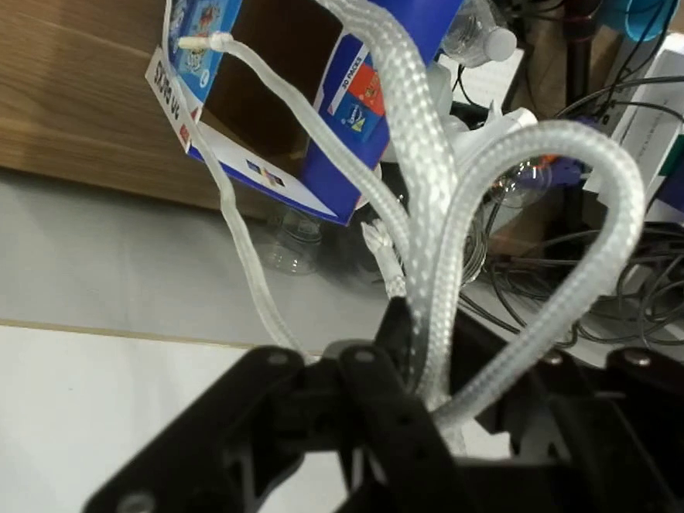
Can you measure the box at x=428, y=4 to the point at x=610, y=129? Best guess: 45.7 cm.
Give me the depth of the box at x=428, y=4. 43.4 cm from the camera.
Tell me whether the point at x=610, y=129 is closer to the camera than the point at x=120, y=244. No.
What depth does the camera see the point at x=224, y=467 at? The depth is 9.1 cm.
Range to the point at x=614, y=119? Around 77.5 cm.
What's the depth of the point at x=135, y=419 in this frame? It's 39.9 cm away.
